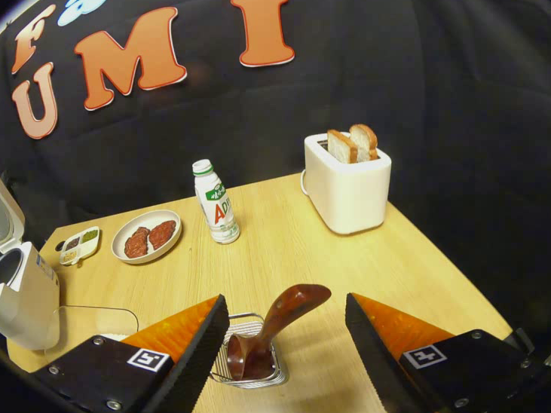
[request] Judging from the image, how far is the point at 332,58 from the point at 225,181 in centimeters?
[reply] ~56.0 cm
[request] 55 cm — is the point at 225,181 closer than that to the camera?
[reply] Nope
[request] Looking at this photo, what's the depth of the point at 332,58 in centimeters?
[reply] ~57.8 cm
